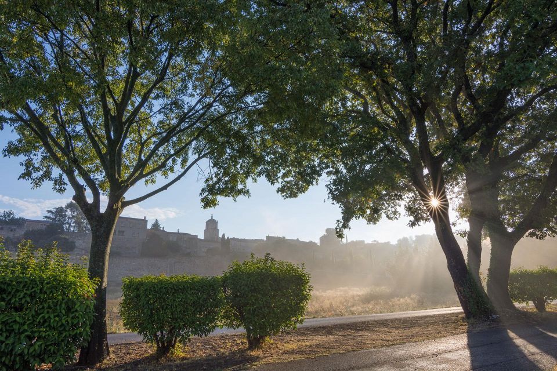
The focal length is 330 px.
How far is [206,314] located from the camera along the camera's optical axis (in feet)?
24.2

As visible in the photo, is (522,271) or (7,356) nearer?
(7,356)

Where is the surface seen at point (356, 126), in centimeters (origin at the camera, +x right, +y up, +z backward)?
(294, 221, -1240)

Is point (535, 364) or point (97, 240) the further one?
point (97, 240)

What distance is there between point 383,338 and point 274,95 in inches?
288

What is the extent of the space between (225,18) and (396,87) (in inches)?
300

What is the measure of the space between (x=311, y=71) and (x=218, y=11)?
263 centimetres

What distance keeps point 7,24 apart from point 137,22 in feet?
8.86

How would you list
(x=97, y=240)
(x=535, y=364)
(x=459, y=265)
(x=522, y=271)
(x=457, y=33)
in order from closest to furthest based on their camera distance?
1. (x=535, y=364)
2. (x=97, y=240)
3. (x=457, y=33)
4. (x=459, y=265)
5. (x=522, y=271)

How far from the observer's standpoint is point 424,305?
28.0 meters

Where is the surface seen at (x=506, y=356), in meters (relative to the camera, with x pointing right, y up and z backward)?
(4.79, -3.58, -6.91)

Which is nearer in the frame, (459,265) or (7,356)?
(7,356)

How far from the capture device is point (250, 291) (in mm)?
7793

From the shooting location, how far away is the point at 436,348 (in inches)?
300

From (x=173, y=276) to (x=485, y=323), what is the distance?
1087 centimetres

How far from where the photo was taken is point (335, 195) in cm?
1208

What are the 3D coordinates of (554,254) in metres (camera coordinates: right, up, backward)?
(55.14, -13.71, -65.75)

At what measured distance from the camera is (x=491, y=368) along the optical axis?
5996mm

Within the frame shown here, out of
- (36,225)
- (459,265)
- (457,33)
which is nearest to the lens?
(457,33)

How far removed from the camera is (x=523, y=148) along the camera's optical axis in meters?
13.8

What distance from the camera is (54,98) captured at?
6910mm

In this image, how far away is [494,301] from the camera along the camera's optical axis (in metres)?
14.7

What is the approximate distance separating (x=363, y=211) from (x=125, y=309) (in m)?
9.67
